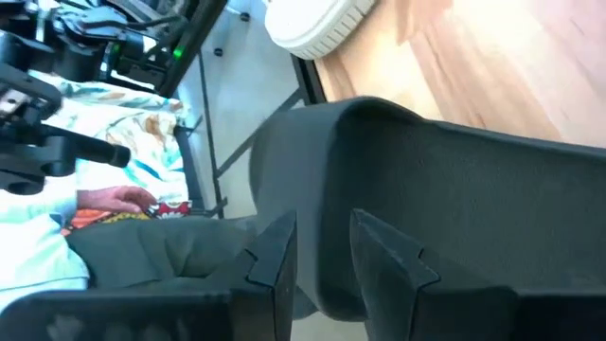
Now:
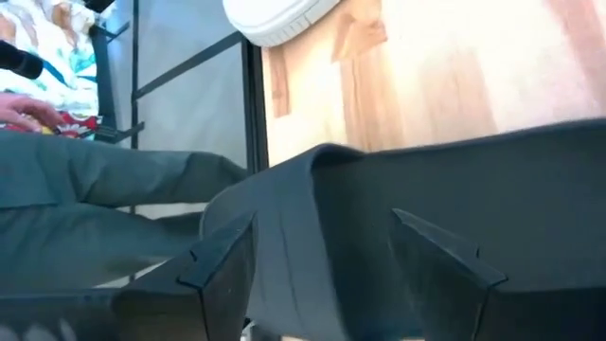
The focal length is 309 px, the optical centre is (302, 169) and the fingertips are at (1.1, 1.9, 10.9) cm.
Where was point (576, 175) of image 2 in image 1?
out of view
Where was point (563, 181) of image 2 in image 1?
out of view
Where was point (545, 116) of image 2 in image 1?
out of view
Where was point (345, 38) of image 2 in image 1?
[408, 14]
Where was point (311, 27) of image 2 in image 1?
[366, 18]
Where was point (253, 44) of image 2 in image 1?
[304, 59]
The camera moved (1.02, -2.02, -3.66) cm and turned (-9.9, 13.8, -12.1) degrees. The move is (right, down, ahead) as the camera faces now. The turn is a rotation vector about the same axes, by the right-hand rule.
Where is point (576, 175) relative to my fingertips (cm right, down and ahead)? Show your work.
Match in image 1: out of view, so can't triangulate
Depth by eye ≈ 12.0 cm
Right of the camera ≈ 10.8 cm
Down from the camera ≈ 0.3 cm
From the fingertips = (right, down, depth) - fingertips = (10.8, 0.3, 12.0) - (1.1, 1.9, 10.9) = (9.7, -1.6, 1.1) cm
If I closed now, would that point be between the fingertips? no
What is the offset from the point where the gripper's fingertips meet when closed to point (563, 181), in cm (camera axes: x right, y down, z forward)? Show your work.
Match in image 1: out of view, so can't triangulate
Depth by eye ≈ 12.2 cm
Right of the camera ≈ 10.5 cm
Down from the camera ≈ 0.5 cm
From the fingertips = (right, down, depth) - fingertips = (10.5, 0.5, 12.2) - (1.1, 1.9, 10.9) = (9.4, -1.4, 1.3) cm
If I closed now, would that point be between the fingertips? no
